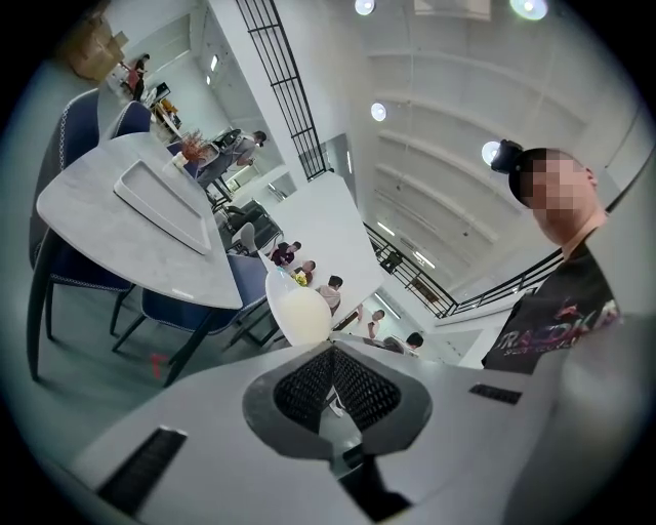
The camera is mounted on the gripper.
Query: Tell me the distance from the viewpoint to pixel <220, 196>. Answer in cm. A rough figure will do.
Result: 265cm.
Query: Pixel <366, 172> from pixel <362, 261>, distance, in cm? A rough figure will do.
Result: 451cm.
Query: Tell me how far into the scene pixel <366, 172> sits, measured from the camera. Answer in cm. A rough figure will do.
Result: 564cm.
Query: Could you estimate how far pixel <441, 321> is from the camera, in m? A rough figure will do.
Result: 3.24m.
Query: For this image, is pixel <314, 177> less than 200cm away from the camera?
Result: Nope.
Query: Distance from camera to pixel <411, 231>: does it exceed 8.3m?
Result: Nope.
